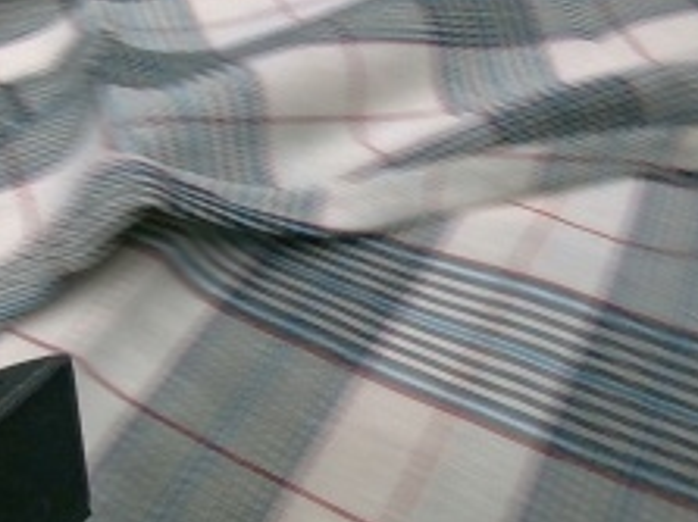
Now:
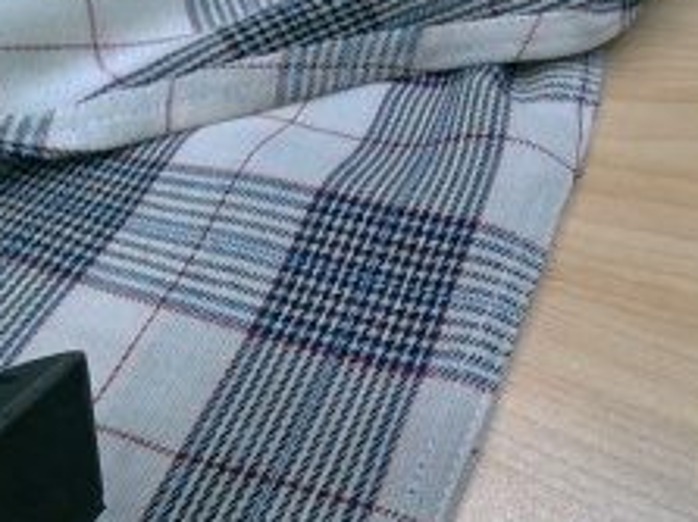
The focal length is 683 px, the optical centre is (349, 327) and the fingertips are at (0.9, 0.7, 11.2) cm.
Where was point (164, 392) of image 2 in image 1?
[470, 510]
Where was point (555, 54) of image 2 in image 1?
out of view
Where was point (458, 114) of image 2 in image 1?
out of view
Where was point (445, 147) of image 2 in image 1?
out of view
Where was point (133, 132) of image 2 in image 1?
[399, 215]
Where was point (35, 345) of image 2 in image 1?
[329, 442]
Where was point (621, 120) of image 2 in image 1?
out of view
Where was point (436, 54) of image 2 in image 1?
[697, 156]
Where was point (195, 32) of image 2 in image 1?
[447, 110]
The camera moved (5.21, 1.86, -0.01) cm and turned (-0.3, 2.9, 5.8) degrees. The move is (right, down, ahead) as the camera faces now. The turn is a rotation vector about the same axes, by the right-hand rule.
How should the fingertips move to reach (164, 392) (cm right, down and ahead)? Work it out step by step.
Same point in image 1: (470, 510)
Lens distortion: small
Without the rotation = (470, 510) rotated by (0.3, -2.9, -5.8) degrees = (452, 493)
Shift in x = 452 − 164 = 288 px
Pixels from centre = 452 − 349 = 103 px
Depth = (focal length × move right − pixels from centre × move ahead) ÷ shift = (683 × 5.21 − 103 × (-0.01)) ÷ 288 = (3558.43 − (-1.03)) ÷ 288 = 3559.46 ÷ 288 = 12.4 cm
Right of the camera = (x − centre x) × depth ÷ focal length = (164 − 349) × 12.4 ÷ 683 = -3.4 cm
Down from the camera = (y − centre y) × depth ÷ focal length = (392 − 327) × 12.4 ÷ 683 = 1.2 cm
From the fingertips = (right, down, depth) − fingertips = (-3.4, 1.2, 12.4) − (0.9, 0.7, 11.2) = (-4.3, 0.5, 1.2) cm
Between the fingers? maybe
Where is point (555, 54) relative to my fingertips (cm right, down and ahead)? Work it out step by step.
Same point in image 1: out of view, so can't triangulate
Depth by eye ≈ 17.8 cm
Right of the camera = (x − centre x) × depth ÷ focal length = (555 − 349) × 17.8 ÷ 683 = 5.4 cm
Down from the camera = (y − centre y) × depth ÷ focal length = (54 − 327) × 17.8 ÷ 683 = -7.1 cm
From the fingertips = (right, down, depth) − fingertips = (5.4, -7.1, 17.8) − (0.9, 0.7, 11.2) = (4.5, -7.8, 6.6) cm
Between the fingers? no
